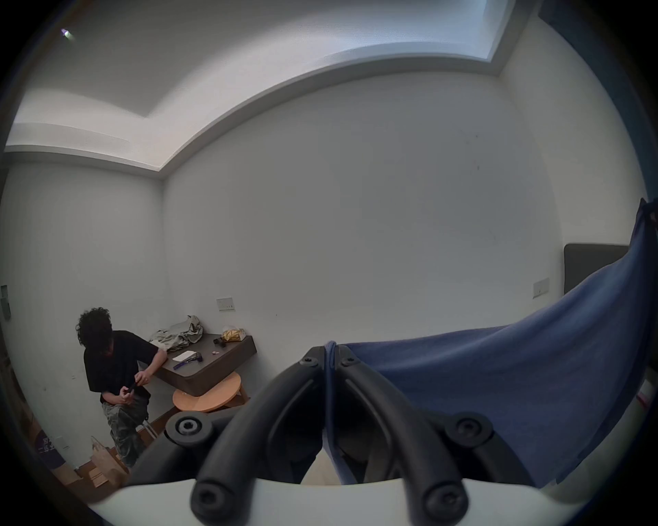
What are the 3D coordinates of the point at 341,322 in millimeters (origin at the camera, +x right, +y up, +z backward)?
(66, -326, -1056)

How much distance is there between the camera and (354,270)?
1.011 m

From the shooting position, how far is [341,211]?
100.2 cm

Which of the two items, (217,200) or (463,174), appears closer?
(463,174)

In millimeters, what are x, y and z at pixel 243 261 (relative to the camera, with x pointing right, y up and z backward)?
(-559, 16, -1197)

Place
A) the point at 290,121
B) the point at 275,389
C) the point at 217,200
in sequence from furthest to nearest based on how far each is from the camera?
the point at 217,200, the point at 290,121, the point at 275,389

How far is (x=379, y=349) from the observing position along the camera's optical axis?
13.0 centimetres

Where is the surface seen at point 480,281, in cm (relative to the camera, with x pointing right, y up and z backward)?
(80.6, -9.5, -82.9)

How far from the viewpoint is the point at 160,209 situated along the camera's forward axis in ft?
4.788

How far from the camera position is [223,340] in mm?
1138

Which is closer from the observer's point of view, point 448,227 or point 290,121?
point 448,227

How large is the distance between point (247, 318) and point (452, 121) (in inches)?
71.51

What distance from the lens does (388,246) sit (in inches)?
37.51

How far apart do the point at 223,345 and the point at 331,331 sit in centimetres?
72.2

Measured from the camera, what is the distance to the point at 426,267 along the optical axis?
2.986 ft

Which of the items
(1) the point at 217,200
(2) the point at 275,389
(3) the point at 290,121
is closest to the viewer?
(2) the point at 275,389

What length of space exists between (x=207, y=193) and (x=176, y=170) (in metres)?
0.674

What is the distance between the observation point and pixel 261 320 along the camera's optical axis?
1205mm

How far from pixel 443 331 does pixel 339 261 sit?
2.279 ft

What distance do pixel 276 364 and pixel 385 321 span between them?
2.664 feet

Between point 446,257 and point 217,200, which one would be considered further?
point 217,200

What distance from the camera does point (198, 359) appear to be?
89.2cm

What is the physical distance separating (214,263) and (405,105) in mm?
1657
